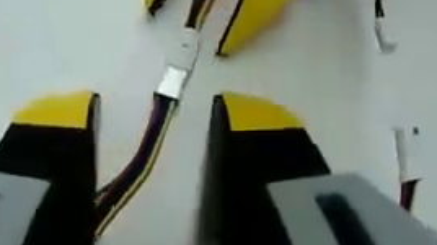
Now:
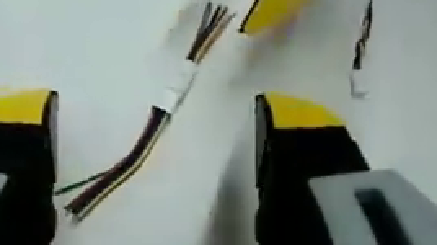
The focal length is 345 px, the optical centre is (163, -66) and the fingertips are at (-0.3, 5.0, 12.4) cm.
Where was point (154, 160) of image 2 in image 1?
[164, 152]
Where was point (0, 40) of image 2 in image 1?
out of view
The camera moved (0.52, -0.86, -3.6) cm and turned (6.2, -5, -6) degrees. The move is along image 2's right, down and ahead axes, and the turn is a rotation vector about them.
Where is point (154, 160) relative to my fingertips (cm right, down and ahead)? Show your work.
Match in image 1: (164, 152)
Lens distortion: too large to triangulate
Depth: about 13.3 cm
Right of the camera: about -0.4 cm
Down from the camera: about 10.3 cm
Offset = (right, down, depth) - fingertips = (-0.4, 10.3, 13.3) - (-0.3, 5.0, 12.4) = (-0.1, 5.3, 0.9) cm
Between the fingers? no
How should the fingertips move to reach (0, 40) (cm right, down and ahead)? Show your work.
Match in image 1: out of view, so can't triangulate
Depth: about 19.1 cm
Right of the camera: about -10.2 cm
Down from the camera: about 6.6 cm
Offset = (right, down, depth) - fingertips = (-10.2, 6.6, 19.1) - (-0.3, 5.0, 12.4) = (-9.9, 1.6, 6.7) cm
Between the fingers? no
